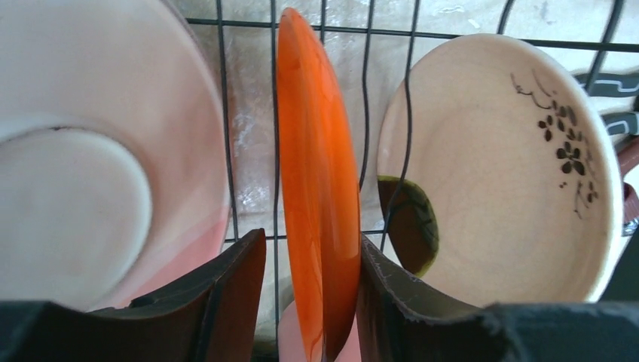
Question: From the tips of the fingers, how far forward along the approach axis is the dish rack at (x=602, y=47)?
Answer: roughly 0.157 m

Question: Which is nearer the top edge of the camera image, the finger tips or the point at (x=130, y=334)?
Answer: the finger tips

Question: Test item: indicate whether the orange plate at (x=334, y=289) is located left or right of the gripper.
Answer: right

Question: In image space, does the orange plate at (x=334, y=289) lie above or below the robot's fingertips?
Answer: below

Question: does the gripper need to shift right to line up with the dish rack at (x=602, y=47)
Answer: yep

